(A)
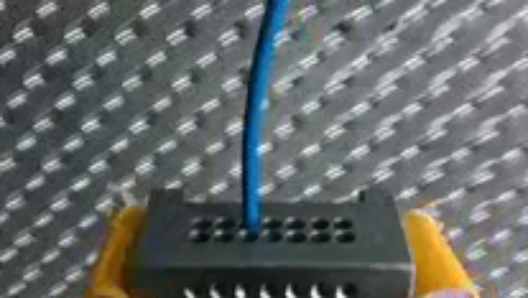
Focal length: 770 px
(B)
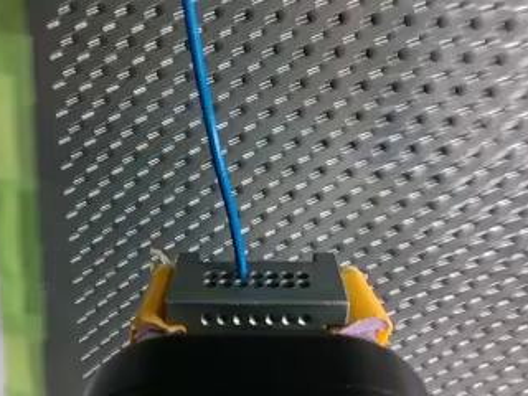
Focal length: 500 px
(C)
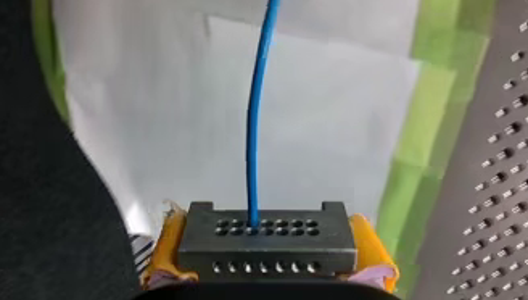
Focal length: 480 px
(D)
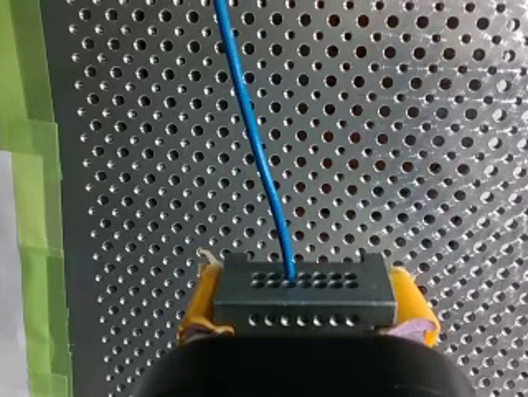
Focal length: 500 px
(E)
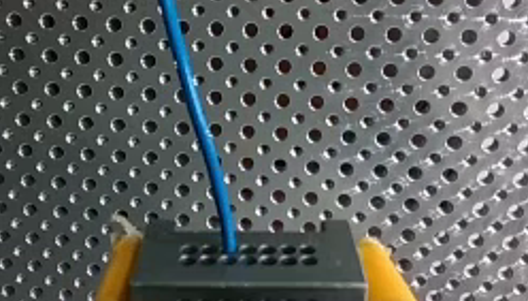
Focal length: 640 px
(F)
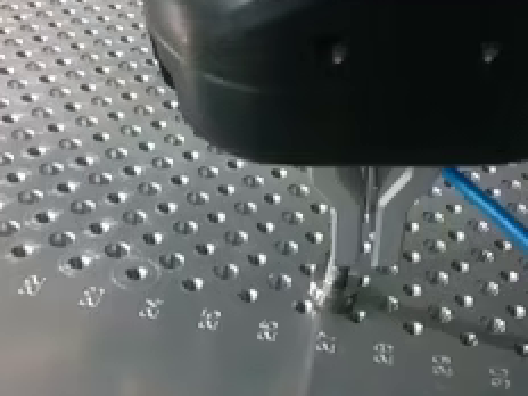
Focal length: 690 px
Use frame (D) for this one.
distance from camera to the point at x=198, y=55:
37.0 centimeters
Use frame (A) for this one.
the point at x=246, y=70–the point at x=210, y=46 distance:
1.7 centimeters
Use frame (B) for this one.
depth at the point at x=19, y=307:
43.6 centimeters
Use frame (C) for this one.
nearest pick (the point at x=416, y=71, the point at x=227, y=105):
the point at x=416, y=71
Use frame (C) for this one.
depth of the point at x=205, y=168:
51.7 centimeters
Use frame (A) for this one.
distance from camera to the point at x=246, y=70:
29.8 centimeters
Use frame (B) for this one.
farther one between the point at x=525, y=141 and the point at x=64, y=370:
the point at x=64, y=370
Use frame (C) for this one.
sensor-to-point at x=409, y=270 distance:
43.3 centimeters
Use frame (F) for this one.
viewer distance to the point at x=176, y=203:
28.2 centimeters
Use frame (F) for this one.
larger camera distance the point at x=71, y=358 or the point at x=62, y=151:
the point at x=62, y=151
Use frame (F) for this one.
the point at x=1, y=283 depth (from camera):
23.6 centimeters
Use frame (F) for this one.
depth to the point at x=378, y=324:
24.1 centimeters
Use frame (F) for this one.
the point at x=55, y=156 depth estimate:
29.8 centimeters
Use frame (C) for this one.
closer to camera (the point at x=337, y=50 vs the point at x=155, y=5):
the point at x=337, y=50
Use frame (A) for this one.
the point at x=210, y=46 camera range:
29.4 centimeters
